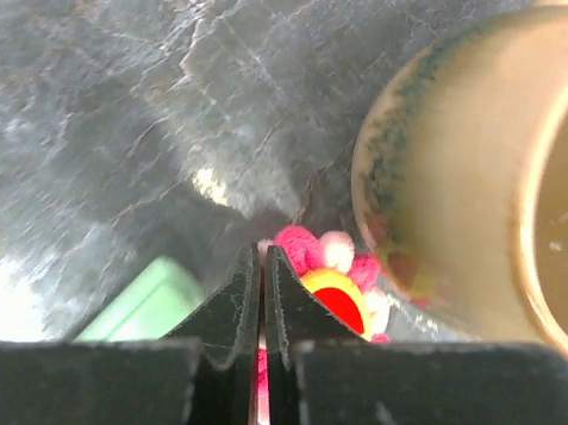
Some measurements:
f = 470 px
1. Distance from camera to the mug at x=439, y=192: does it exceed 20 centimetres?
nope
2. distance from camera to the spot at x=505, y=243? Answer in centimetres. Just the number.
10.0
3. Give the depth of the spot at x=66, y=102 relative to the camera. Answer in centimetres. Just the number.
14.3
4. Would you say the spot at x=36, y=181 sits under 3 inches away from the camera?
nope
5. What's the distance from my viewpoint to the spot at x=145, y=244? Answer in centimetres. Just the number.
15.9
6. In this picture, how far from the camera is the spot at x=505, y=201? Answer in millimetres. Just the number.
99
